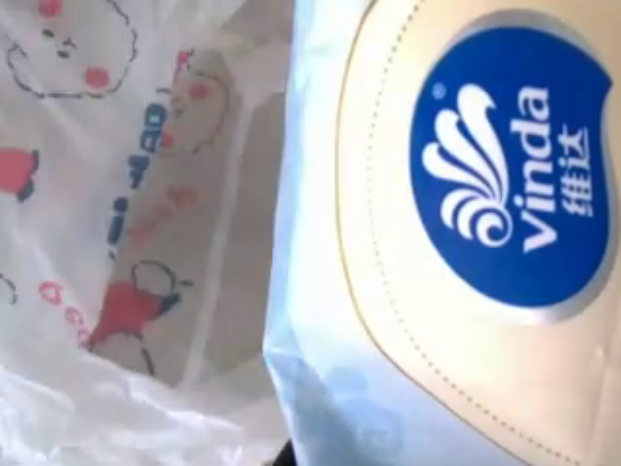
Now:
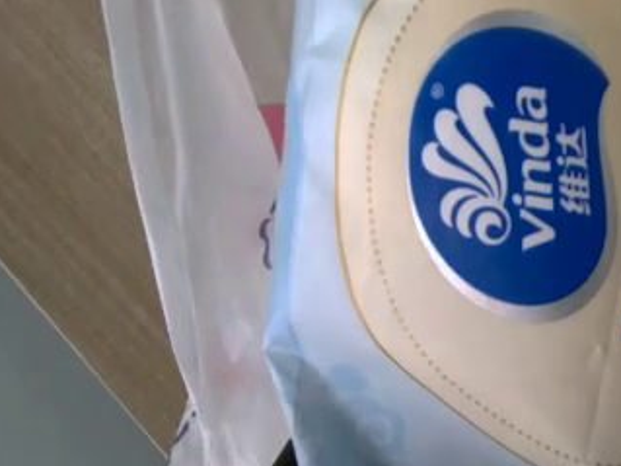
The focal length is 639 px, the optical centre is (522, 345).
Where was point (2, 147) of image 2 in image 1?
out of view
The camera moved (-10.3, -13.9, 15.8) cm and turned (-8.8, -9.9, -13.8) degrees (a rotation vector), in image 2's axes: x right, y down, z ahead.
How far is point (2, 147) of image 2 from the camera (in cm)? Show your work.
In image 1: out of view, so can't triangulate
Estimated depth ≈ 26.5 cm
